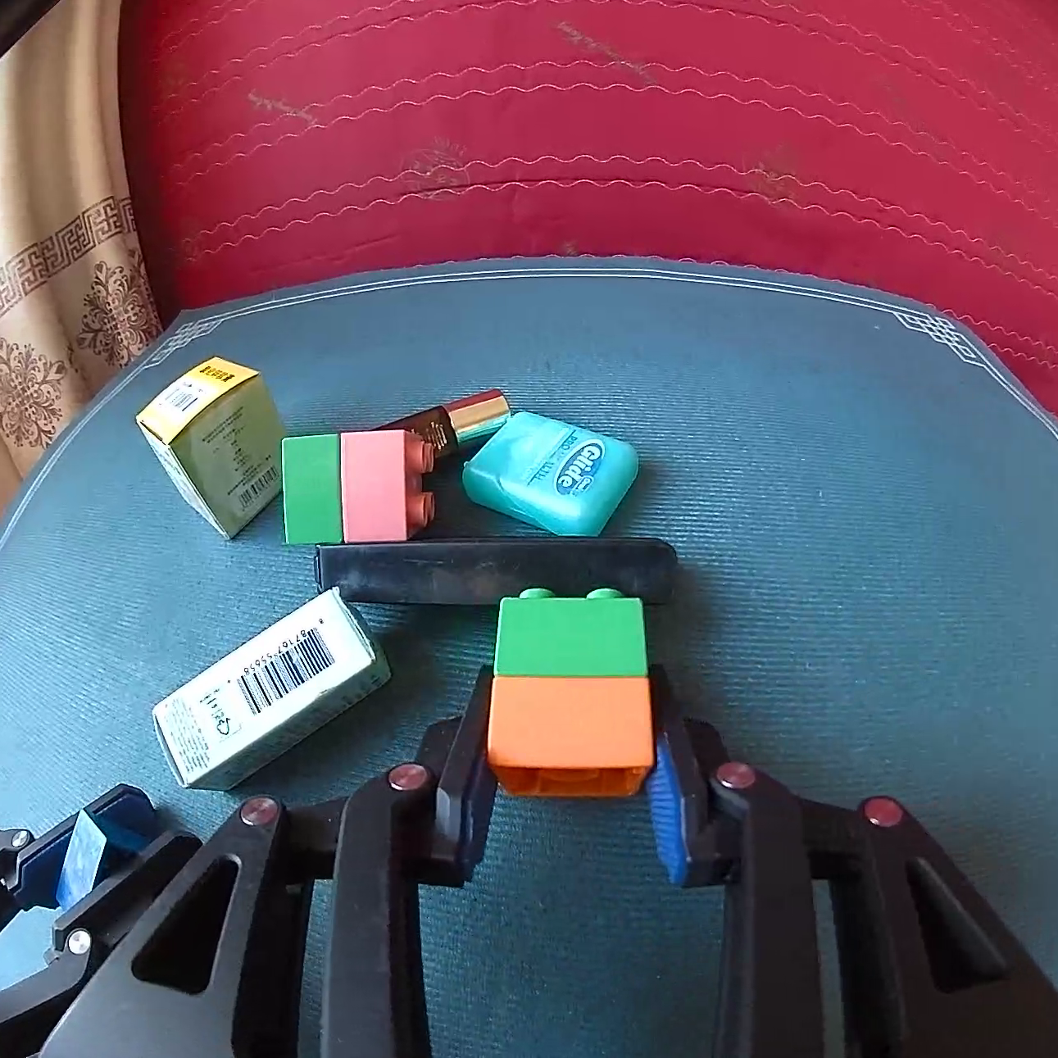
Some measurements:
> Compute the norm of the vector from the yellow-topped ointment box located at (211, 444) to the brown-gold tube located at (465, 420). [cm] Leave out the unit.
9.3
> Planning a pinch grasp: is the teal floss box located at (551, 474) narrower than the 3 cm finger gap?
No
> How do the red cushion located at (661, 141) and the teal floss box located at (551, 474) compare, which is closer to the camera?
teal floss box
